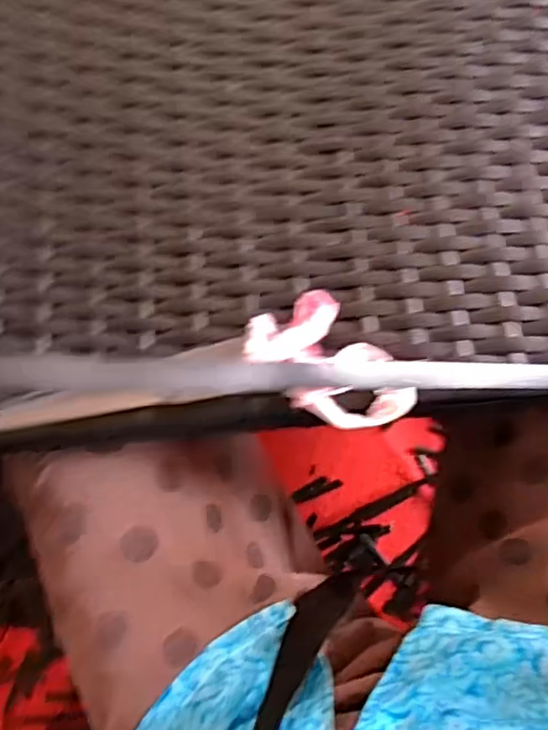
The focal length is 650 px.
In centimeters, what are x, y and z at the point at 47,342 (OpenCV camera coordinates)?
(-12.0, -1.2, 35.6)

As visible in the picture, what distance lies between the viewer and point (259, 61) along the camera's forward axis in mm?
403

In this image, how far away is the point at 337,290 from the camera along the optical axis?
1.177ft

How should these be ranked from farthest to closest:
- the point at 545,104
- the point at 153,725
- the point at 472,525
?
1. the point at 472,525
2. the point at 545,104
3. the point at 153,725

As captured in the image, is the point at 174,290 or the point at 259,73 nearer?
the point at 174,290

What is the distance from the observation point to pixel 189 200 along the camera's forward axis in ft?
1.24

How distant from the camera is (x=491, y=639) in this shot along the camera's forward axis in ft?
1.10

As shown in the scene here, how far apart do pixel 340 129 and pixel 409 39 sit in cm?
8.0

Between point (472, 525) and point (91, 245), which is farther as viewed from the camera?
point (472, 525)

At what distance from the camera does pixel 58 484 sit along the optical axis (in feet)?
1.23

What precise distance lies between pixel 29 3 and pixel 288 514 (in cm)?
37.3

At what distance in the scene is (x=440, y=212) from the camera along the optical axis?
0.37 m

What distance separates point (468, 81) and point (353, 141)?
0.273 ft

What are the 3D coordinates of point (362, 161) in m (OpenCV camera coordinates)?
(0.053, -0.121, 0.383)

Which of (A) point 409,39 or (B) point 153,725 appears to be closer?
(B) point 153,725

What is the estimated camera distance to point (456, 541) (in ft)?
1.42

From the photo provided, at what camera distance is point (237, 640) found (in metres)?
0.37

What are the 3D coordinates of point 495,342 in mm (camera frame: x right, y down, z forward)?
(121, -12, 345)

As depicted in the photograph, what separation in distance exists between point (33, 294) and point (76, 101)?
0.400 ft

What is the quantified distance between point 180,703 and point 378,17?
1.396ft

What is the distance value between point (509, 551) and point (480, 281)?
16.0cm

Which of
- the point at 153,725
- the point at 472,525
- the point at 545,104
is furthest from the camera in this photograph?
the point at 472,525

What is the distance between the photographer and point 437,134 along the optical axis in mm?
383
